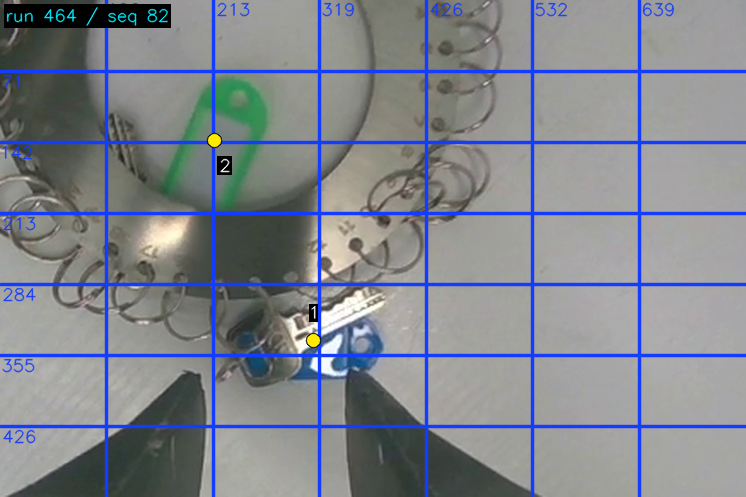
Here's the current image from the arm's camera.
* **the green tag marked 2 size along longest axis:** 4.0 cm
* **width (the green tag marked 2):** 2.3 cm
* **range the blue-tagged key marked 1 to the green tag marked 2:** 7.0 cm
